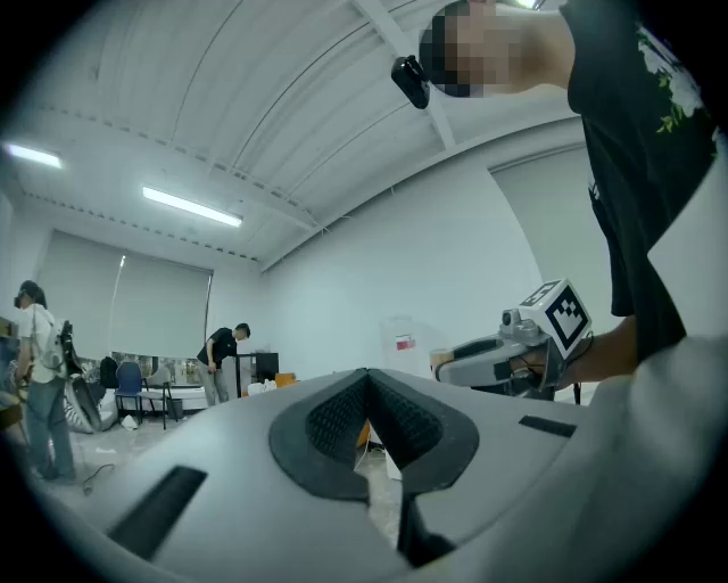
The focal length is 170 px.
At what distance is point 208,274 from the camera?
2788 millimetres

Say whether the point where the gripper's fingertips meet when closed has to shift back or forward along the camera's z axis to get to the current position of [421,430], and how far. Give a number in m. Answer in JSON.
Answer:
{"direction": "back", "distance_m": 0.047}

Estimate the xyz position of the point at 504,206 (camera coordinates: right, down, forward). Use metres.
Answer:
(1.242, -0.747, 1.222)

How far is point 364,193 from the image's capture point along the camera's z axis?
77.34 inches

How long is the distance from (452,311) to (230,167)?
272.4cm

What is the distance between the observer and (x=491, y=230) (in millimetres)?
1273

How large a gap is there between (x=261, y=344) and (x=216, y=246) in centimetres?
225.6

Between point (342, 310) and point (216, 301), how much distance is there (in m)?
2.80

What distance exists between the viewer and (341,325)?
2.07m

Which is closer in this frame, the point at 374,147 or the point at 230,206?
the point at 374,147

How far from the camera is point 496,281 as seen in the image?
1206 mm

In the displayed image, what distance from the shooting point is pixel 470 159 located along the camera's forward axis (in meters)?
1.45

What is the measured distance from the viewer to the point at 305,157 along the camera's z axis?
1532 mm

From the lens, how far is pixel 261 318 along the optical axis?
11.354 feet

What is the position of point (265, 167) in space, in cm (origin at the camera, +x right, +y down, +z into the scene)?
(-114.1, -136.7, 153.4)

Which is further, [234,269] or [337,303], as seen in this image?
[234,269]

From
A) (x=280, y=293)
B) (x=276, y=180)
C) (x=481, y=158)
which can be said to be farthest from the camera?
(x=280, y=293)

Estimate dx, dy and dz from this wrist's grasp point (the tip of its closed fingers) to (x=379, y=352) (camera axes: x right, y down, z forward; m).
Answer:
(0.119, 0.599, 1.597)

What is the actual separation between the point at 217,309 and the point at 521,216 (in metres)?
4.74

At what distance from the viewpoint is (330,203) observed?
2277mm

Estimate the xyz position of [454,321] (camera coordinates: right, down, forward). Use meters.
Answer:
(0.740, 0.276, 1.354)

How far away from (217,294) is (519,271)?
457.8 centimetres

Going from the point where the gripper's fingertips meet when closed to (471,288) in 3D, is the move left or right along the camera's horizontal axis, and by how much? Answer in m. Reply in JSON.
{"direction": "right", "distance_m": 0.870}

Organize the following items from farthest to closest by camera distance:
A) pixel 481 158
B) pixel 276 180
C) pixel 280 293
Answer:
pixel 280 293, pixel 276 180, pixel 481 158

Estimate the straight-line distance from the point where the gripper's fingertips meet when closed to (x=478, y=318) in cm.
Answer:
145.6

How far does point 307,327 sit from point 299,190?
1907 millimetres

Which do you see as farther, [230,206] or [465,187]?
[230,206]
